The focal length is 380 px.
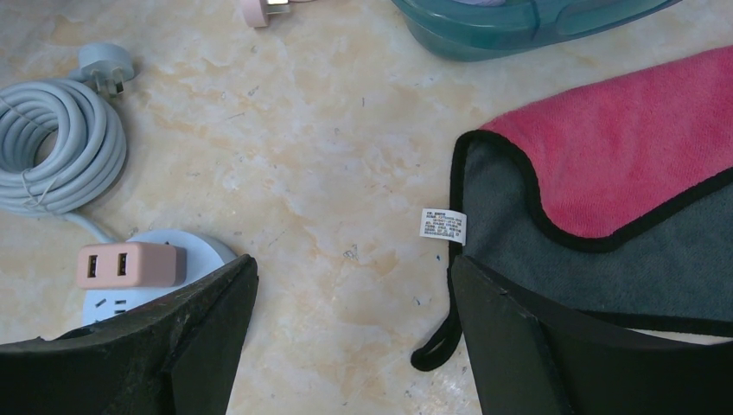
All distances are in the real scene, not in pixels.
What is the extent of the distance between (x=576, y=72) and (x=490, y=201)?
127mm

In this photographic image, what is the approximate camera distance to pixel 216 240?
0.27 meters

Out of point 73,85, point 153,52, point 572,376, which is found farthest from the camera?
point 153,52

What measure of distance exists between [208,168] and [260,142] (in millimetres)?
46

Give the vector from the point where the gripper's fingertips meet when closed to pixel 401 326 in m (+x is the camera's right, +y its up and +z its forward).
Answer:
(0.028, -0.060, 0.109)

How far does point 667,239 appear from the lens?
0.819 ft

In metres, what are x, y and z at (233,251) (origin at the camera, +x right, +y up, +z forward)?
(-0.099, -0.031, 0.278)

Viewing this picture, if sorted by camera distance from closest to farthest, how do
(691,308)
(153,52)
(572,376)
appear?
(572,376) < (691,308) < (153,52)

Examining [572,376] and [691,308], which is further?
[691,308]

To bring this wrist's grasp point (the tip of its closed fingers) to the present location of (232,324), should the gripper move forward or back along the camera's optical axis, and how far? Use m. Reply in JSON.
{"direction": "back", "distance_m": 0.029}

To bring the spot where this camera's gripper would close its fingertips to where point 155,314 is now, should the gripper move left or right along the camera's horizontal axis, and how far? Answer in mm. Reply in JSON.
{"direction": "left", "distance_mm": 45}

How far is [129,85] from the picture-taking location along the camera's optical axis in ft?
1.03

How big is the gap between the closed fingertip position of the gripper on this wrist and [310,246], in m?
0.13

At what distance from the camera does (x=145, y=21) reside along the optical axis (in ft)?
1.06

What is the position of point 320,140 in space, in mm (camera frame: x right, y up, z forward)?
(-36, 54, 289)

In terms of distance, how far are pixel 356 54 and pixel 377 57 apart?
0.02m

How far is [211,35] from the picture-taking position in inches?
12.45

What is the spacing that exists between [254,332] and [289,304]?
0.03 metres

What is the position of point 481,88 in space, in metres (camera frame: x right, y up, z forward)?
(0.088, 0.093, 0.287)

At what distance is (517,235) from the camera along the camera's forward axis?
257 mm

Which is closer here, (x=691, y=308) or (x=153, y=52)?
(x=691, y=308)

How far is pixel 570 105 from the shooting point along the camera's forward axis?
0.25 metres

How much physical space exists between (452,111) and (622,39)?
14.4 centimetres

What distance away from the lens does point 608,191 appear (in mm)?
254

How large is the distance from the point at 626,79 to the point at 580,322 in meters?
0.25

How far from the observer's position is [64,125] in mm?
264

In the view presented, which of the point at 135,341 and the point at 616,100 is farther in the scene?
the point at 616,100
